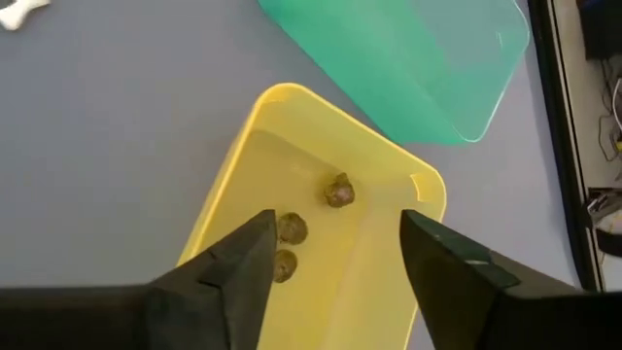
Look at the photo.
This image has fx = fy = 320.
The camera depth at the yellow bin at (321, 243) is 22.1 cm.
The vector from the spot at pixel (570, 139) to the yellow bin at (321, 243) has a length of 32.8 cm.
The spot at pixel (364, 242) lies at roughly 22.8 cm from the camera.
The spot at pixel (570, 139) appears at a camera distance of 35.4 cm.
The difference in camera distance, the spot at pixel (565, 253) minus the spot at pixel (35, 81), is 20.5 cm.
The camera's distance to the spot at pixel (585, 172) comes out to 37.0 cm.
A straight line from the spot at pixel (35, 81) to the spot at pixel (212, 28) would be 9.8 cm long.
